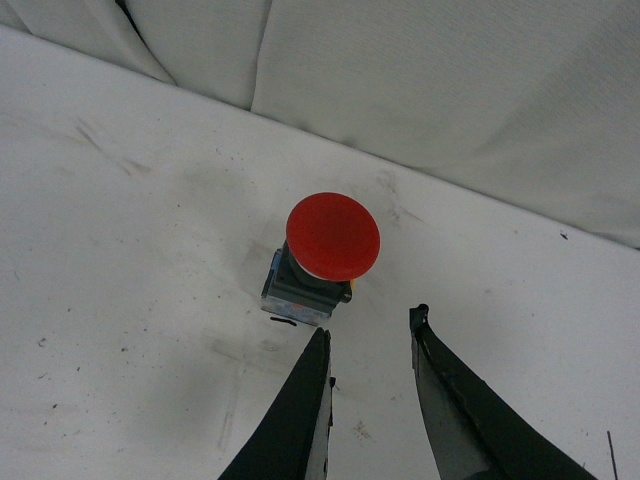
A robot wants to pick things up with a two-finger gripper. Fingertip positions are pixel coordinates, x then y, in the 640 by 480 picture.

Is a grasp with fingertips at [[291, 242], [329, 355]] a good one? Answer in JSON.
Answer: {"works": false, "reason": "finger_hits_object"}

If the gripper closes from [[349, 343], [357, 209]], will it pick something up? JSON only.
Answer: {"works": true}

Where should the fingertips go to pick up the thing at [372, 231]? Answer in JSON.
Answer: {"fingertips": [[260, 224], [372, 299]]}

